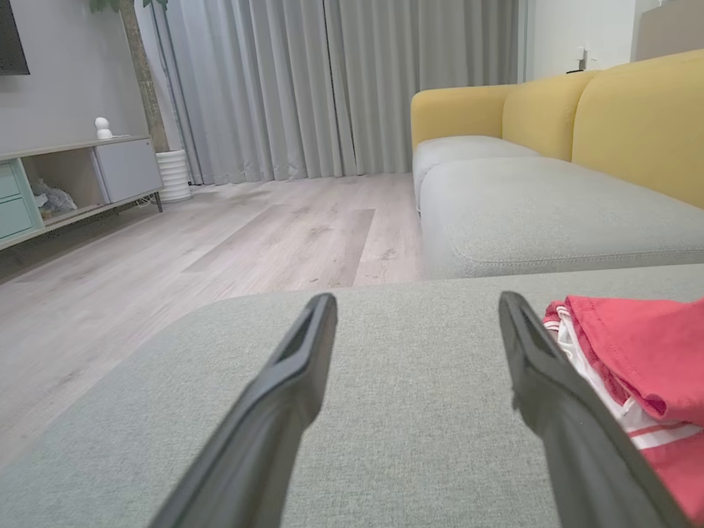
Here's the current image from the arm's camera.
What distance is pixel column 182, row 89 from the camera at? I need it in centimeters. About 371.5 cm.
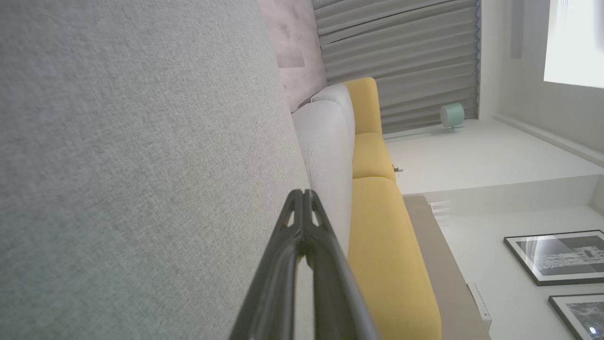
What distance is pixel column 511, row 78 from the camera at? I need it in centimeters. About 274.7 cm.
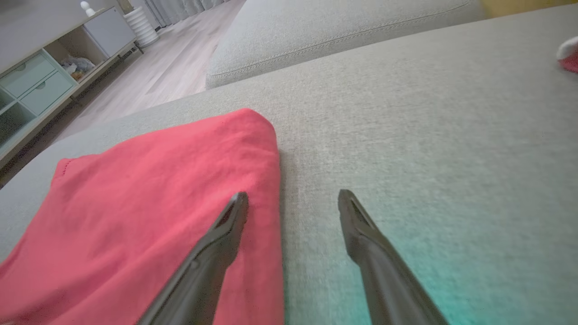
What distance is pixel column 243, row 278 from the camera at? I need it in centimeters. About 9.3 cm.
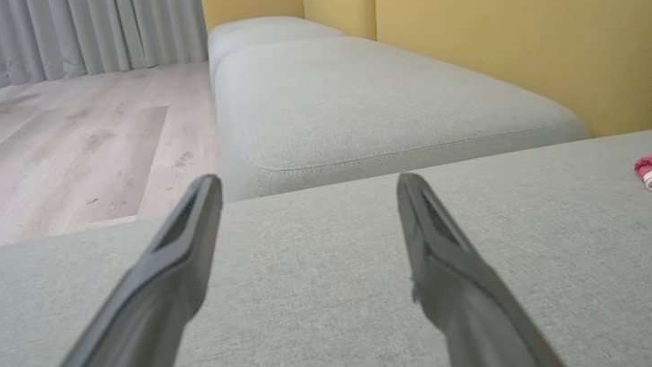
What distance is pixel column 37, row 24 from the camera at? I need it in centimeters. About 307.9 cm.
